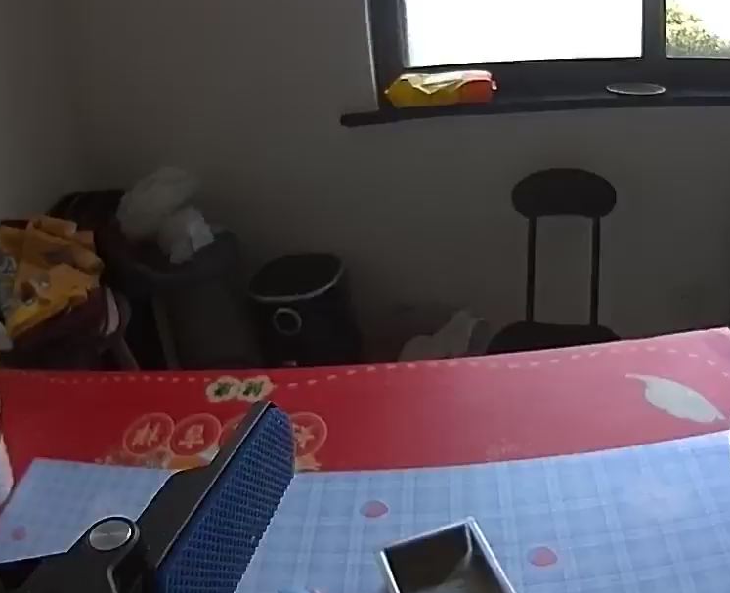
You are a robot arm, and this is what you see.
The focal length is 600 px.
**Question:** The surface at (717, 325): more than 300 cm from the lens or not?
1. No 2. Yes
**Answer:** 1

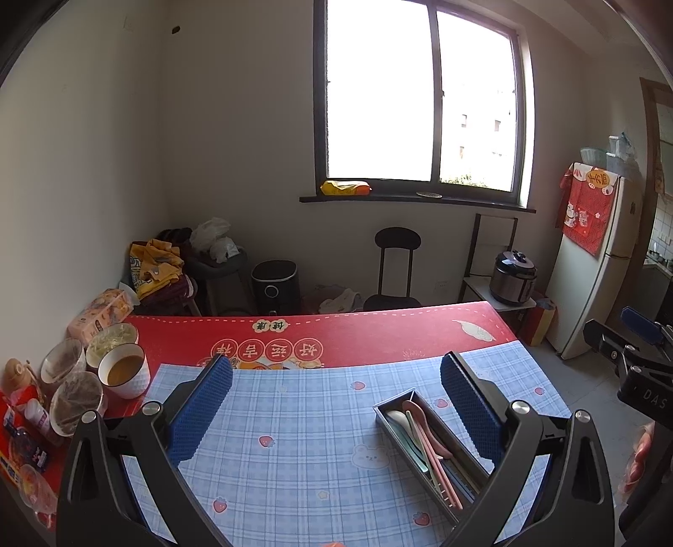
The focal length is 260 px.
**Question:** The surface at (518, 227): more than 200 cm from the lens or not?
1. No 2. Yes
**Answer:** 1

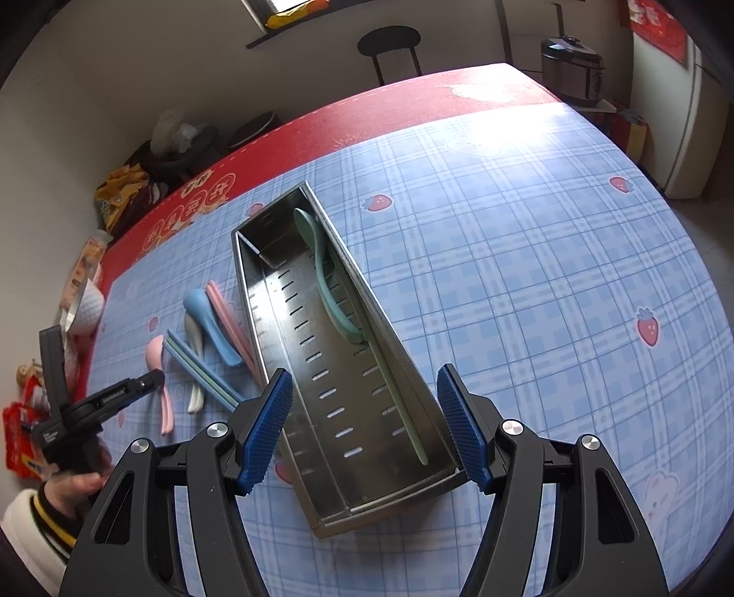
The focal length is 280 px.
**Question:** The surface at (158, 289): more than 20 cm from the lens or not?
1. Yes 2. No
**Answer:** 1

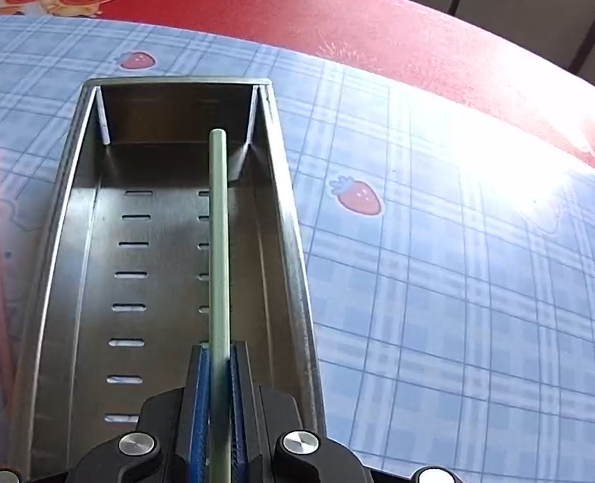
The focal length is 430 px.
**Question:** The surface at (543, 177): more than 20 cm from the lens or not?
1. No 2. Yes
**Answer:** 2

